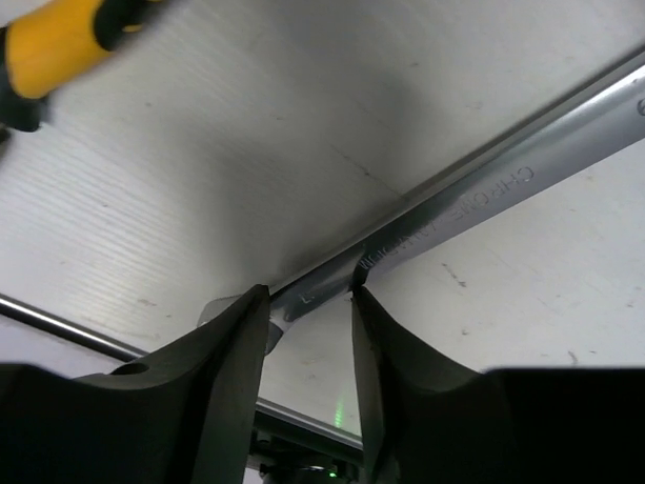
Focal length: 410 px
sensor-to-spot at pixel [362, 172] distance: 11.6 cm
sensor-to-spot at pixel [280, 474] distance: 26.8 cm
sensor-to-spot at pixel [325, 179] distance: 11.9 cm
sensor-to-spot at pixel [431, 67] distance: 9.3 cm
sensor-to-spot at pixel [38, 266] distance: 16.5 cm
sensor-to-spot at pixel [391, 138] distance: 10.7 cm
